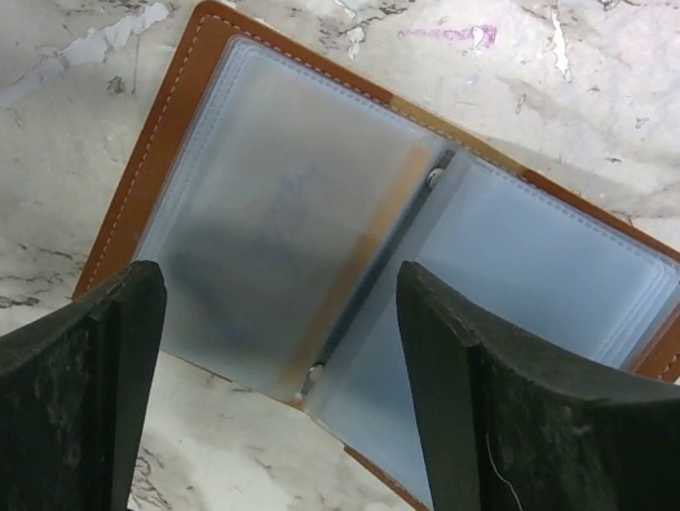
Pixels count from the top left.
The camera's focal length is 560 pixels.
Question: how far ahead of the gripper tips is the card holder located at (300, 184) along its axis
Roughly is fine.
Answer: Approx. 2 centimeters

